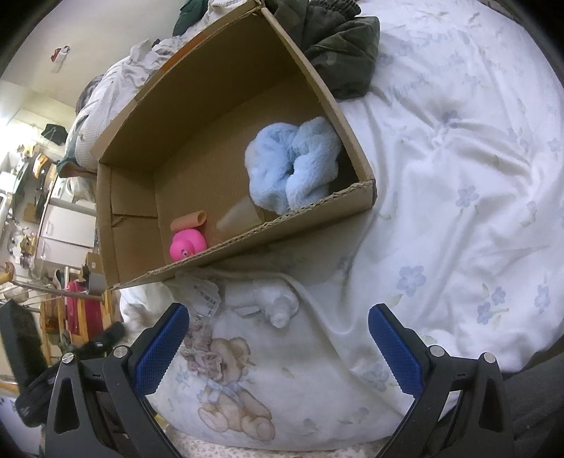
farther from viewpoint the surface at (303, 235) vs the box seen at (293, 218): the surface at (303, 235)
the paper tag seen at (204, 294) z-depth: 216 millimetres
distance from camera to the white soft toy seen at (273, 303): 160 millimetres
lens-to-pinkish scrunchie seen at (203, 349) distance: 212 millimetres
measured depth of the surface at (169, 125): 218 millimetres
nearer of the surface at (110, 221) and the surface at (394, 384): the surface at (394, 384)
